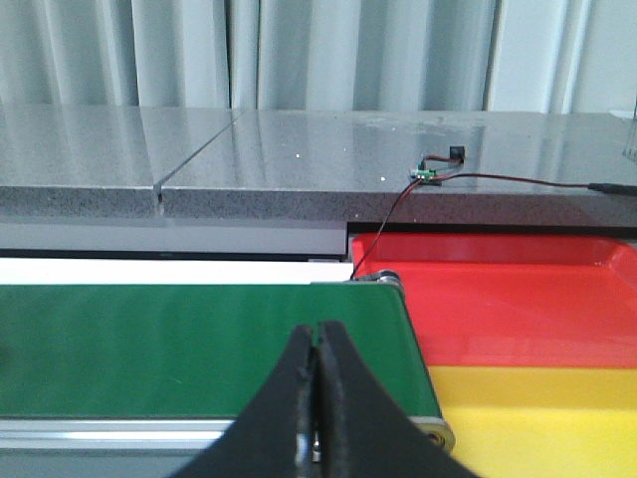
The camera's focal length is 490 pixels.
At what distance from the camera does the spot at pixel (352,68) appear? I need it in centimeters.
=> About 120.3 centimeters.
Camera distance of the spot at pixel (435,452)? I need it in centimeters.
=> 6.6 centimeters or so.
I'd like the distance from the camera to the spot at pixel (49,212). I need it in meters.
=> Around 0.582 meters.
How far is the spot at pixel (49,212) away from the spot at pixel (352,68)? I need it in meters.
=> I get 0.829 meters.
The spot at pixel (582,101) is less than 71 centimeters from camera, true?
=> no
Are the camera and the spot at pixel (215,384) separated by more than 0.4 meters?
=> no
